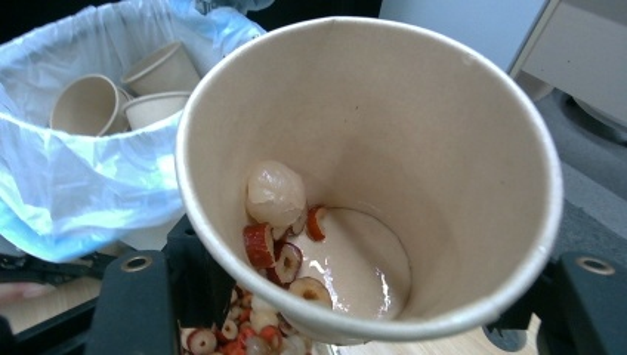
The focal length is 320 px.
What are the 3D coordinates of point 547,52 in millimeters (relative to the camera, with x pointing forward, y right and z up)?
(1186, 879, 469)

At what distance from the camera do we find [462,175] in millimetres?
97

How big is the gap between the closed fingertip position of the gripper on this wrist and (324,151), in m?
0.033

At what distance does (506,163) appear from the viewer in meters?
0.081

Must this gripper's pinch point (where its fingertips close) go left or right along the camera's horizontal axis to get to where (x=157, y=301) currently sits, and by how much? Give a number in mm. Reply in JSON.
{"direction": "left", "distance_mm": 37}

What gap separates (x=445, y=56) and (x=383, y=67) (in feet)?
0.059

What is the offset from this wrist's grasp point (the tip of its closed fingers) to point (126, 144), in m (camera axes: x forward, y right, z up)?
(0.089, -0.126, 0.030)

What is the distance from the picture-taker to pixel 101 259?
0.359 meters

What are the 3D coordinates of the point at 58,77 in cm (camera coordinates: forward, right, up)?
(30.0, -23.9, 9.5)

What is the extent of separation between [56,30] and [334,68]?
0.317m

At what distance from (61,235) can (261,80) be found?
0.214 meters

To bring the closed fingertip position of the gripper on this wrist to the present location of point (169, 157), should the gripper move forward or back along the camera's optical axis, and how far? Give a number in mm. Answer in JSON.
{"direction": "forward", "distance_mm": 107}

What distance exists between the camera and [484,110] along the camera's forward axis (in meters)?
0.086

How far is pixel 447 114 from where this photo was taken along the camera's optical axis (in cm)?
9.6

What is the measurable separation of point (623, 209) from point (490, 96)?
163.4 centimetres

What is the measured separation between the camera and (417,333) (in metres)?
0.050

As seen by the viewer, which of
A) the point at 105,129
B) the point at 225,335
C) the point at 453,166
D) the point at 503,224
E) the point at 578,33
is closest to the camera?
the point at 503,224

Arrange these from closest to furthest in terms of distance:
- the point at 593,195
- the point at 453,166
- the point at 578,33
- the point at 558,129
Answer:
the point at 453,166, the point at 578,33, the point at 593,195, the point at 558,129

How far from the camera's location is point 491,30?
1.285m

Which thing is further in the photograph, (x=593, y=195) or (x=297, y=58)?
(x=593, y=195)

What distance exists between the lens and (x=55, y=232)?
0.719ft

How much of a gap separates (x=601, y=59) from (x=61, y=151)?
147.6cm

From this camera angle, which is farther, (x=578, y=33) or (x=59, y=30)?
(x=578, y=33)

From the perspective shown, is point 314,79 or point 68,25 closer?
point 314,79

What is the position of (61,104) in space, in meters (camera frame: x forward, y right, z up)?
(0.304, -0.240, 0.071)

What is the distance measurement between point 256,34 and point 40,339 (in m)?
0.285

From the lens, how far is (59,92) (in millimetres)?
305
